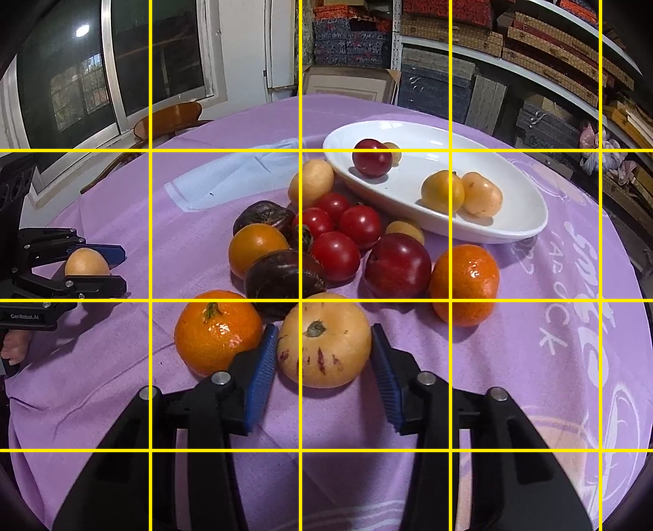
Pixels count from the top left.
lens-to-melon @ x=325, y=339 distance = 10.3 cm
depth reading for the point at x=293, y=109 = 50.0 cm
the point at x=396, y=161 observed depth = 25.4 cm
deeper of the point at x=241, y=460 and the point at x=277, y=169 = the point at x=277, y=169
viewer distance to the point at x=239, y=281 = 16.3 cm
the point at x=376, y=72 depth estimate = 103.4 cm
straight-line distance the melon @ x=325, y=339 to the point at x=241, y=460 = 7.5 cm
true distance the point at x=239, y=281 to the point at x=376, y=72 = 143.0 cm
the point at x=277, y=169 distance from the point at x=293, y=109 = 35.1 cm
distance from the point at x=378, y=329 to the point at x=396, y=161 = 21.5 cm
